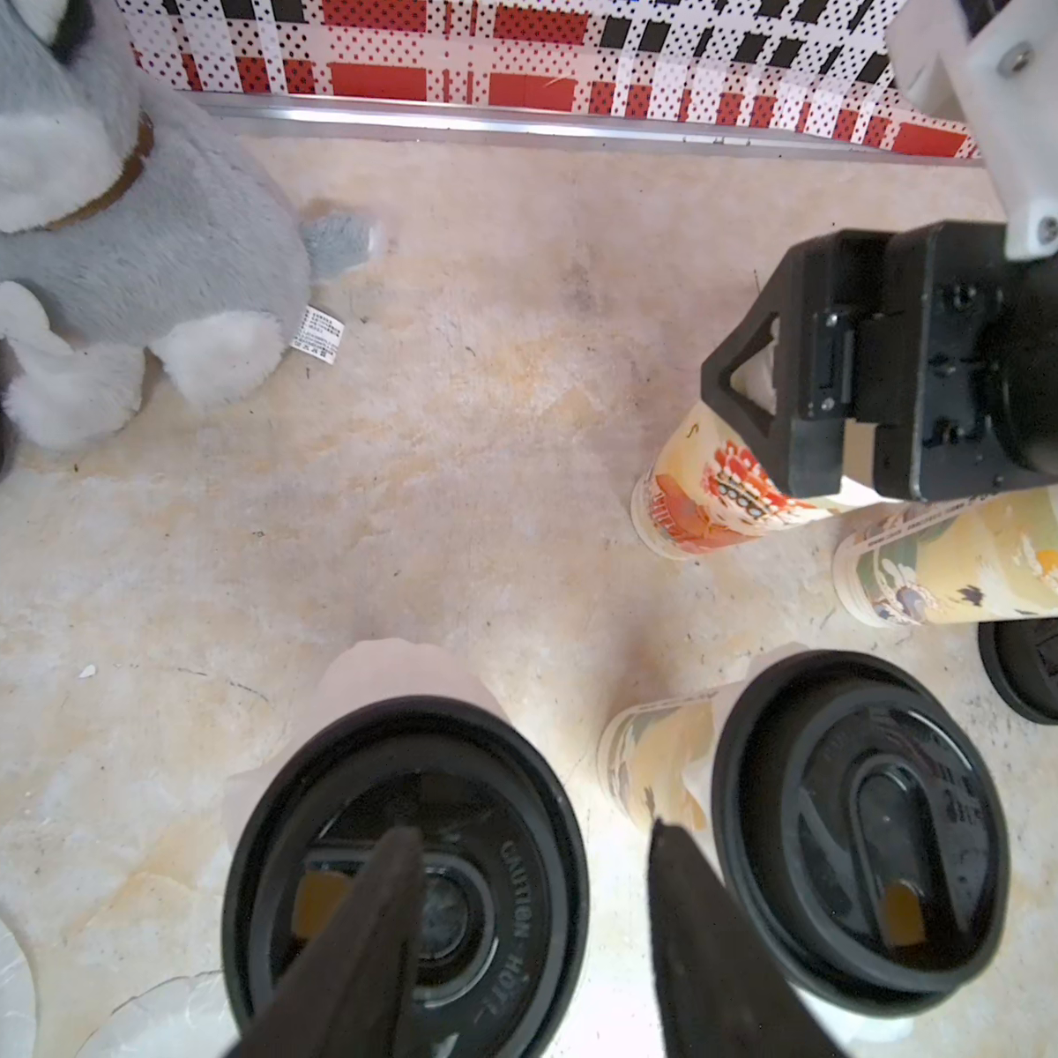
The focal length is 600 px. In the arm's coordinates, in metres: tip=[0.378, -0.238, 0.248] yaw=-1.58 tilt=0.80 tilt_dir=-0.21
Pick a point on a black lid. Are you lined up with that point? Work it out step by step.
Black lid: at (519, 897)
Spot straight below the gripper: (490, 816)
Error right in the image ≈ 0.007 m
Error up in the image ≈ -0.017 m
Image right, in the arm's axes = (cos(yaw), sin(yaw)) = (cos(-1.58), sin(-1.58)) = (-0.009, -1.000)
Image up, in the arm's axes = (-sin(yaw), cos(yaw)) = (1.000, -0.009)
Move = error right · image right + error up · image up = 0.007 · (-0.009, -1.000) + (-0.017) · (1.000, -0.009) = (-0.017, -0.007) m
Goal = tip + move = (0.378, -0.238) + (-0.017, -0.007) = (0.361, -0.245) m
Distance to move = √((-0.017)² + (-0.007)²) = 0.018 m
Lined up (within 0.02 m)? 0.018 < 0.02, so yes
